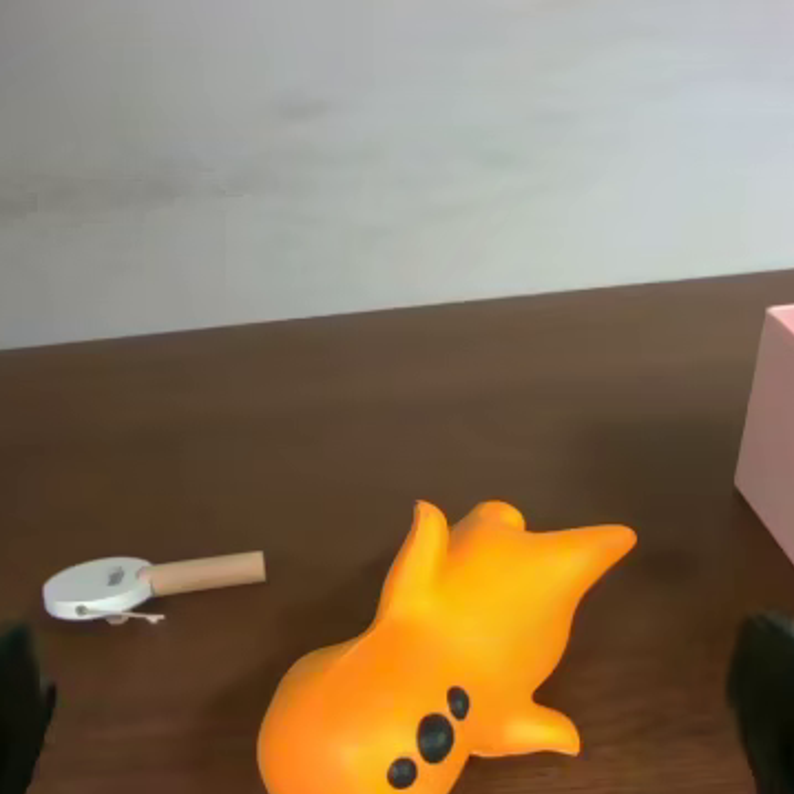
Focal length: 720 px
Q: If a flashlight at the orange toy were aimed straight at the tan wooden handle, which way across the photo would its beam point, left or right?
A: Left
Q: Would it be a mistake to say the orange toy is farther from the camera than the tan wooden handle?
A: Yes
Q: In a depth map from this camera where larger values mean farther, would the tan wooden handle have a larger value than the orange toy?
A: Yes
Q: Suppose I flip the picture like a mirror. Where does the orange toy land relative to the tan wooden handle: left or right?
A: Left
